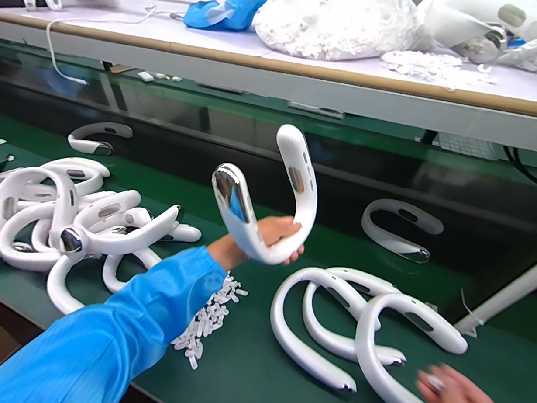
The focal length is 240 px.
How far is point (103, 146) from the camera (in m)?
1.008
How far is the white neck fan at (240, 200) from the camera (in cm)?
41.9
